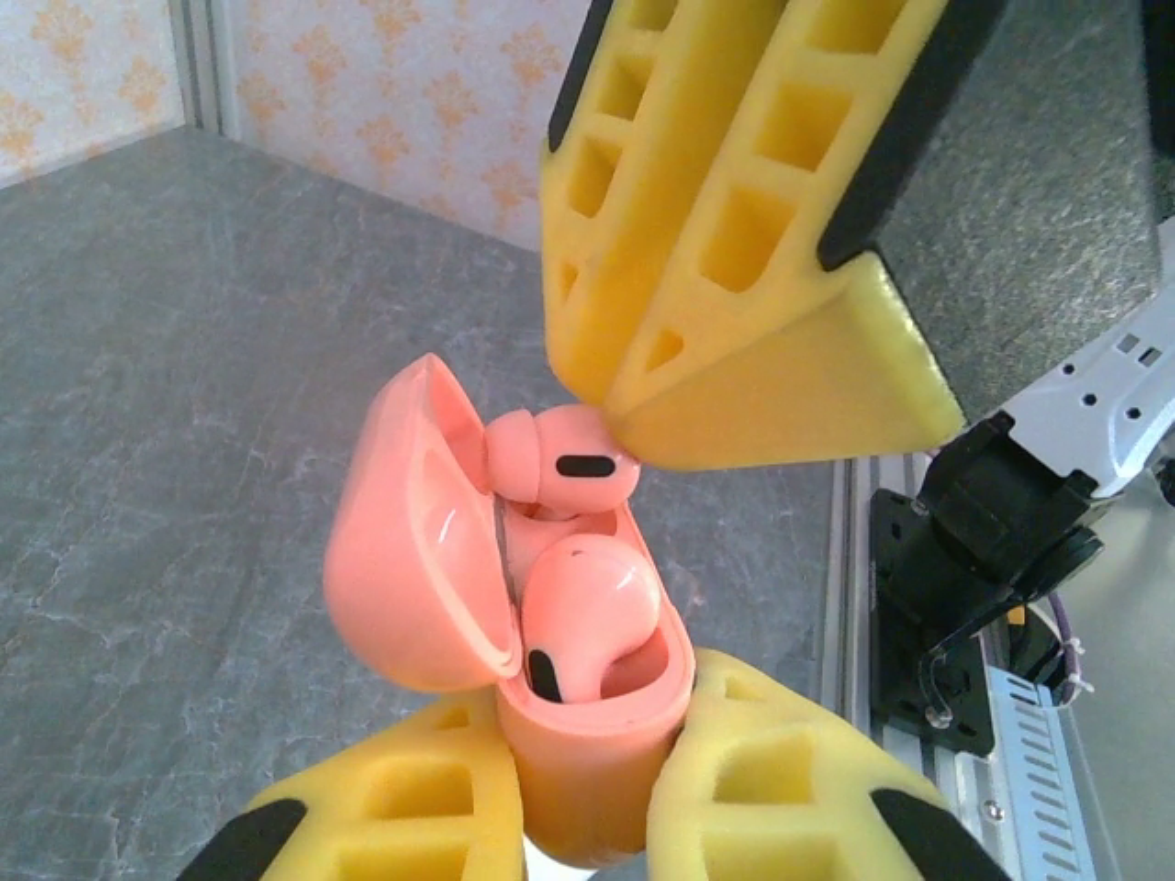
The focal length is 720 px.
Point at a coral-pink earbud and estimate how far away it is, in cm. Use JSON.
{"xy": [593, 588], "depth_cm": 7.7}
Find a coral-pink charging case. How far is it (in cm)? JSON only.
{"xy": [417, 597], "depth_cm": 6.6}
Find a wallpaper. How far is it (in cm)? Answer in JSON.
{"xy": [87, 68], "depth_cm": 63.6}
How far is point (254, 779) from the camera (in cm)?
31.0
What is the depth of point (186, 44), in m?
0.713
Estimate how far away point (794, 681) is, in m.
0.413
